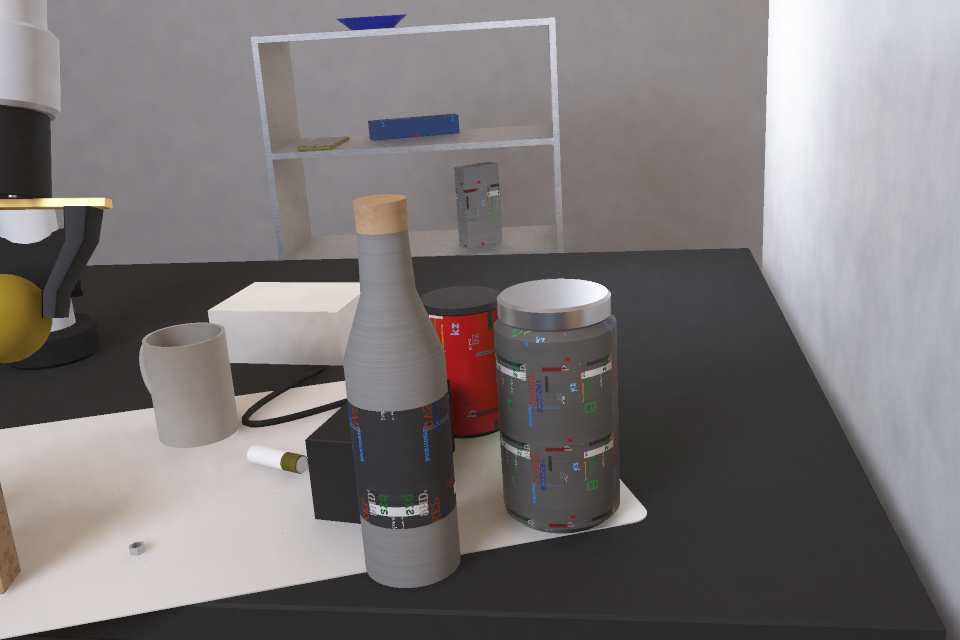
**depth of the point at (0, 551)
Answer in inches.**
23.6

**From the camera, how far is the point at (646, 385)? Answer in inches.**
34.3

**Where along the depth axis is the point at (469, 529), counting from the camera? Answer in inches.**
25.3

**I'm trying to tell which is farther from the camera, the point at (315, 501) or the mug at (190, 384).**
mug at (190, 384)

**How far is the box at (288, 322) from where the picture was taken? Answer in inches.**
38.2

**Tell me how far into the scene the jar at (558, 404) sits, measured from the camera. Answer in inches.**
23.5

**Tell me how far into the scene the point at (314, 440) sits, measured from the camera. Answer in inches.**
25.5

